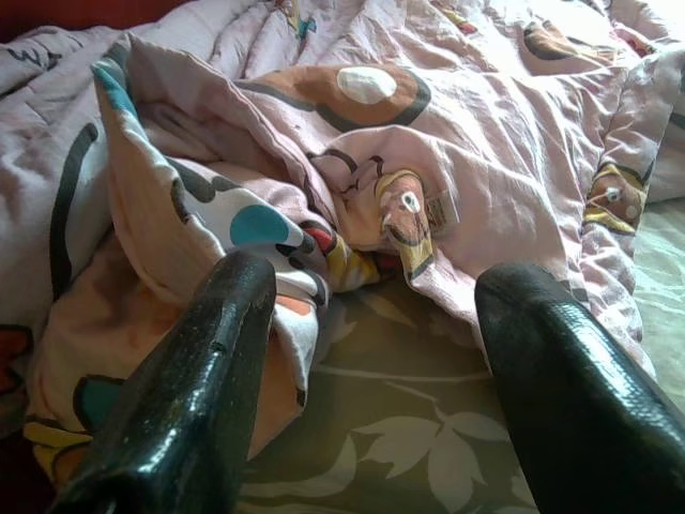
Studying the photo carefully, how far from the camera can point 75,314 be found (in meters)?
0.228

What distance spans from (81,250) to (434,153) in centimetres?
21.2

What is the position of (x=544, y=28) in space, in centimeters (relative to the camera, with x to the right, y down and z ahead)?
(30.7, -34.5, 63.7)

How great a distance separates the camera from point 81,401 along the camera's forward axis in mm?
220

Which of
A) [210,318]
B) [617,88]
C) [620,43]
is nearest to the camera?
[210,318]

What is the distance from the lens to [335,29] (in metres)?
0.550

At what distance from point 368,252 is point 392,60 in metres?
0.345

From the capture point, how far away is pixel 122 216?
20.9cm

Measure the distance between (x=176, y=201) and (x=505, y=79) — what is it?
31.1cm

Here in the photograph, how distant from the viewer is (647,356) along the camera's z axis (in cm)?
26.2

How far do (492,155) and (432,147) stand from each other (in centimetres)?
6.5

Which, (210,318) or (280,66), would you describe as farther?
(280,66)

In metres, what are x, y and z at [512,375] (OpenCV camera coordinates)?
(0.034, 0.024, 0.085)

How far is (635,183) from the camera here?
350 mm

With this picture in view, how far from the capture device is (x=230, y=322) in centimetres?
6.9

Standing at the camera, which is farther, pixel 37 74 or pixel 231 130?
pixel 37 74

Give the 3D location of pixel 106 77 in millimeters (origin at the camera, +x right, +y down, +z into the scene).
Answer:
(-103, -79, 187)

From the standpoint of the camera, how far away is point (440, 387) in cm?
24.9

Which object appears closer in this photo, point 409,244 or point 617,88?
point 409,244

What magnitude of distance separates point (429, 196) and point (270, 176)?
0.093 meters

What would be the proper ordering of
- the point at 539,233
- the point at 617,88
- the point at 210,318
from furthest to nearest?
the point at 617,88 > the point at 539,233 > the point at 210,318

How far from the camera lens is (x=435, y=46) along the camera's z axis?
563 mm

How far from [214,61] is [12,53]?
0.147m
